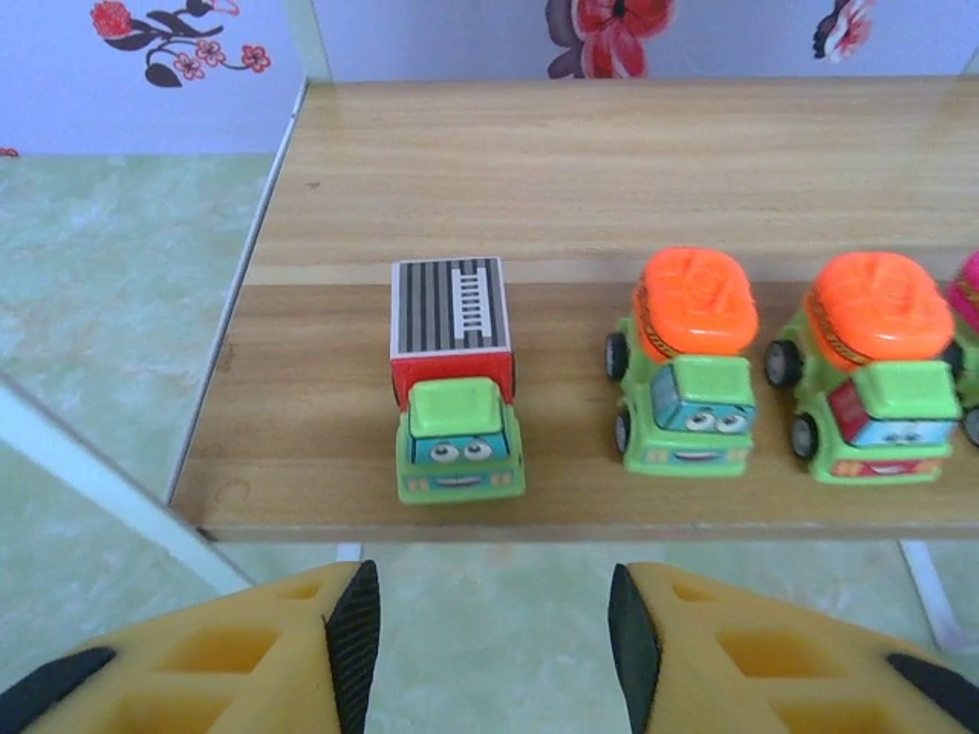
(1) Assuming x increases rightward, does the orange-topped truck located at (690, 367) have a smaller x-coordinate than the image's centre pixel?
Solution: No
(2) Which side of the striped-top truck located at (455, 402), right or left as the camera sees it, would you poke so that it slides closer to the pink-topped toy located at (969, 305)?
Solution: Left
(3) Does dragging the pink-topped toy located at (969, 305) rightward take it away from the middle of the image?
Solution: Yes
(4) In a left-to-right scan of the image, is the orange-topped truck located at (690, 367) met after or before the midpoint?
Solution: After
